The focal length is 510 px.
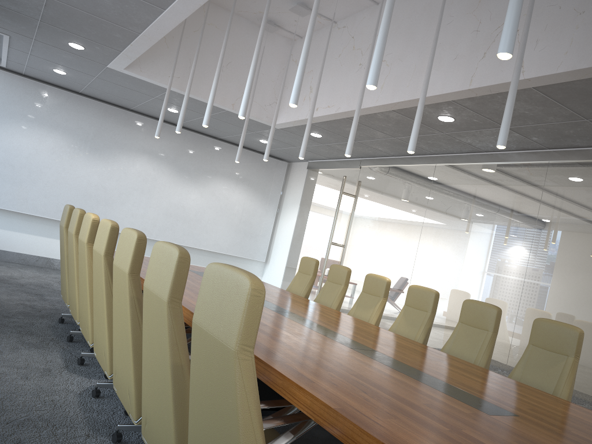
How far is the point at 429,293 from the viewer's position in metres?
5.62

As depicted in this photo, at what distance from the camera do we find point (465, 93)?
5.40 m

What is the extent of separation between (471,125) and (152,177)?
6.86 metres

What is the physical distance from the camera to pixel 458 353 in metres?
5.03

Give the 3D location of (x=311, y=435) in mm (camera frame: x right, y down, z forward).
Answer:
(134, 1805, 4332)

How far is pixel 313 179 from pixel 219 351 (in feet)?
32.4

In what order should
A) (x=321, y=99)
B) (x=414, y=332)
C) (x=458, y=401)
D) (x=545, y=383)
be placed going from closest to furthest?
(x=458, y=401) < (x=545, y=383) < (x=414, y=332) < (x=321, y=99)

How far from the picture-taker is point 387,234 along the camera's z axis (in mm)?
9073

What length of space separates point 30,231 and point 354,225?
6.30 meters

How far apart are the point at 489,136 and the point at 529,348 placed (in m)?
3.22

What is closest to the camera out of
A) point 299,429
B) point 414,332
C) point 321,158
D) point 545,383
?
point 299,429

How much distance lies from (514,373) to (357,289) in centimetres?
502

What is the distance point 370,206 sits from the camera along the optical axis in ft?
31.6

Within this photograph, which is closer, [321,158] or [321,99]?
[321,99]

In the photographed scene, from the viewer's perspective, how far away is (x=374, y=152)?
9330 mm

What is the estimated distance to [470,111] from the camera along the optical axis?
5.95 m

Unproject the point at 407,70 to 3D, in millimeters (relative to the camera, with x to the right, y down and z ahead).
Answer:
(1340, -1811, 6143)

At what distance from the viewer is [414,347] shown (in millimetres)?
4518

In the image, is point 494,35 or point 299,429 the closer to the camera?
point 299,429

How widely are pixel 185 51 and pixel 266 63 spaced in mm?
1411

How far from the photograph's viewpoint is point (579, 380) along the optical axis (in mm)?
5818

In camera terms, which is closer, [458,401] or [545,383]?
[458,401]

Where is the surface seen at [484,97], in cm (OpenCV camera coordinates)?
(200, -131, 543)
